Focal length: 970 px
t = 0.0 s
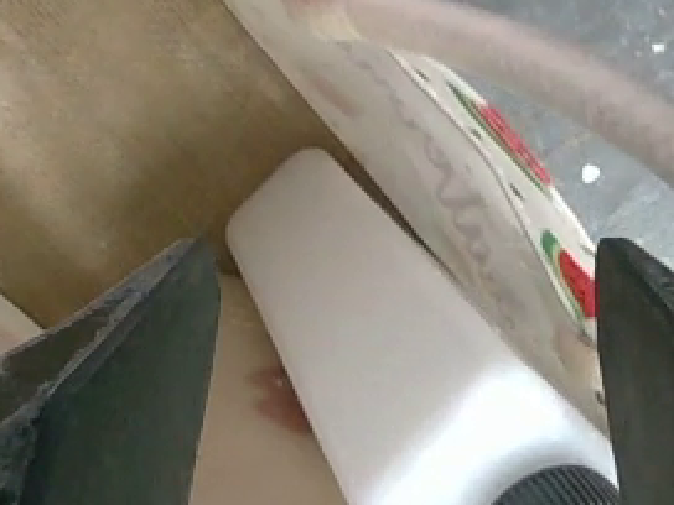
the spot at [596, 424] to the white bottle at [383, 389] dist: 4.7 cm
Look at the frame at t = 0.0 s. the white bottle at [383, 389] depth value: 20.6 cm
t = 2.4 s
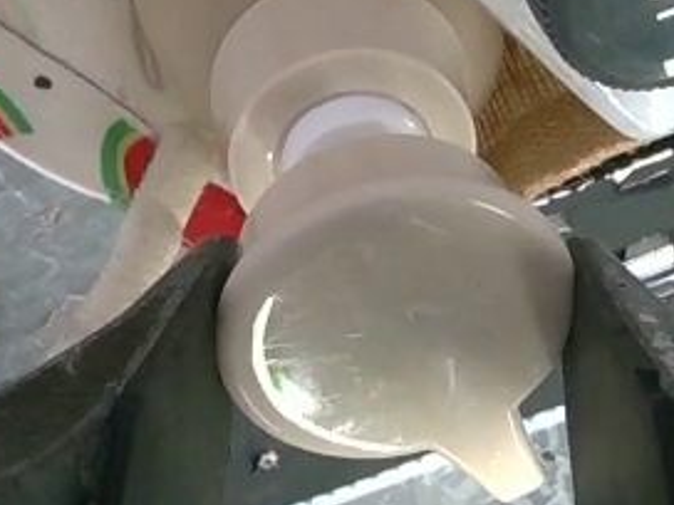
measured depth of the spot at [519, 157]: 19.2 cm
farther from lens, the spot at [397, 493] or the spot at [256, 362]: the spot at [397, 493]
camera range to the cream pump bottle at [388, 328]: 12.5 cm
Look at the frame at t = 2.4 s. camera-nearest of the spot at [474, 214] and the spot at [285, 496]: the spot at [474, 214]
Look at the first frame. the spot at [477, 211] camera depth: 26.0 cm
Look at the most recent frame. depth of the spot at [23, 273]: 37.4 cm
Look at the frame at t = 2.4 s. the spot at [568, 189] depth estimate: 37.4 cm
